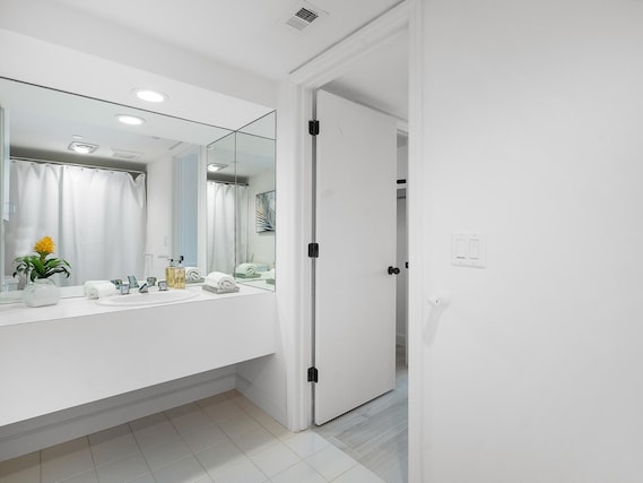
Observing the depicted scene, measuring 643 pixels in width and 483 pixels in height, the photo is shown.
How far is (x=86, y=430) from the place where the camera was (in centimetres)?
207

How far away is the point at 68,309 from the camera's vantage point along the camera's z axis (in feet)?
5.64

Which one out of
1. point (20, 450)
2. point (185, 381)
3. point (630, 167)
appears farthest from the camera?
point (185, 381)

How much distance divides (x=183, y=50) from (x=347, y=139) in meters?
1.08

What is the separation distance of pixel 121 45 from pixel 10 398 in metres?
1.64

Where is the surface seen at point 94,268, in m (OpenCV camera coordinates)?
(-1.45, 0.17, 2.17)

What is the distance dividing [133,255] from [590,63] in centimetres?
255

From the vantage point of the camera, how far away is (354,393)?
2.37 metres

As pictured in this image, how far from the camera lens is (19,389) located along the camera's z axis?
1.43m

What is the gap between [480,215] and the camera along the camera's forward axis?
1214 millimetres

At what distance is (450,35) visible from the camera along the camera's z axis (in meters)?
1.29

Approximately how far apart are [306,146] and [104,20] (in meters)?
1.14

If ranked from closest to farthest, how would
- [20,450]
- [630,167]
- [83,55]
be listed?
1. [630,167]
2. [83,55]
3. [20,450]

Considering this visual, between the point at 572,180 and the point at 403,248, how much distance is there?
2673 mm

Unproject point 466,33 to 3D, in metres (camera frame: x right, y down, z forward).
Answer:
(0.54, -0.77, 1.24)

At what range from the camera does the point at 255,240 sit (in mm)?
2530

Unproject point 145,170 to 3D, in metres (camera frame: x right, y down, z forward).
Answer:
(-1.23, -0.50, 2.38)

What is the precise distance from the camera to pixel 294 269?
83.4 inches

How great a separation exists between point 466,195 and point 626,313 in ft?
1.92

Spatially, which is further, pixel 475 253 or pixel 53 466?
pixel 53 466

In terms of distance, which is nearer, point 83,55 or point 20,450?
point 83,55

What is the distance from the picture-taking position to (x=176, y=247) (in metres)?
2.54
